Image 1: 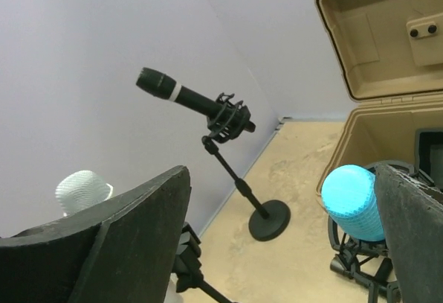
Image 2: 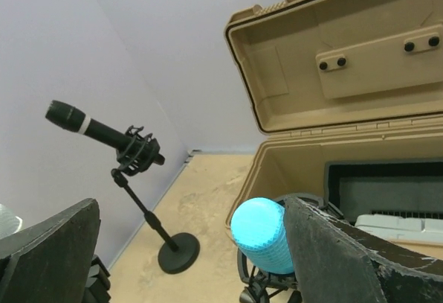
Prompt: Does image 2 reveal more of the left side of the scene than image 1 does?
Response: no

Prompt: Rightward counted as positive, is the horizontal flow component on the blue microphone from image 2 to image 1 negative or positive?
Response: positive

